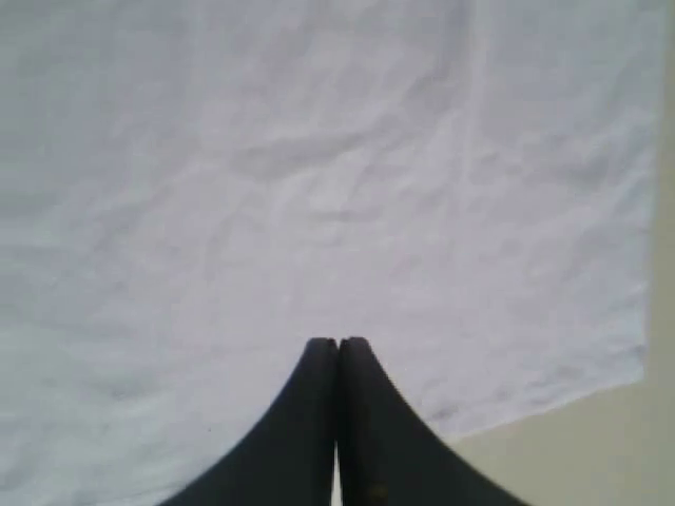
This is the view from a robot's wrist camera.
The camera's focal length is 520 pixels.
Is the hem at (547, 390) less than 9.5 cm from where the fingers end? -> nope
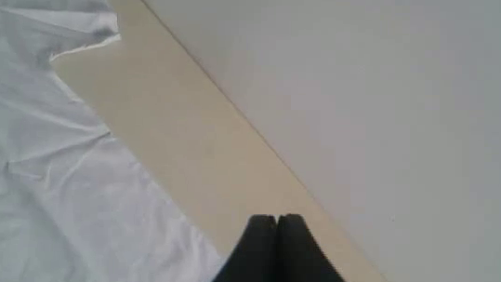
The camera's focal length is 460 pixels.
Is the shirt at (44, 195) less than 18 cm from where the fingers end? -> nope
